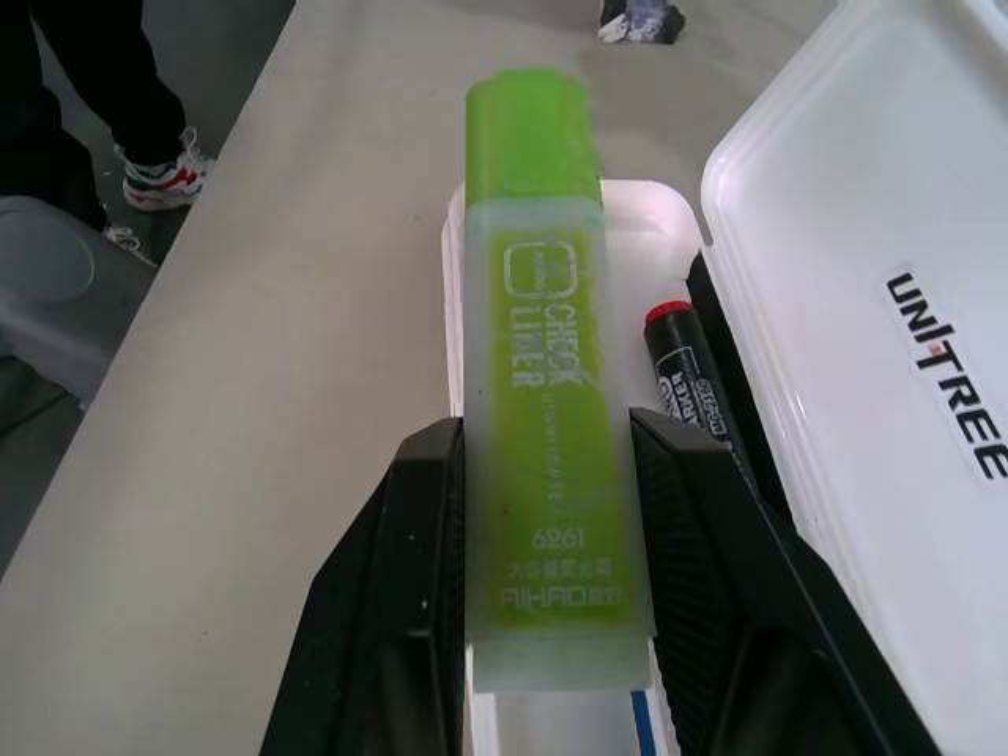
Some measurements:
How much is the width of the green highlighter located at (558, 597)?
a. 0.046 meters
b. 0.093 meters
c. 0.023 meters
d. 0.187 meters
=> c
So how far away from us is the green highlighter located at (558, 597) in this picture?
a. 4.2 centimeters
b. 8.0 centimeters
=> b
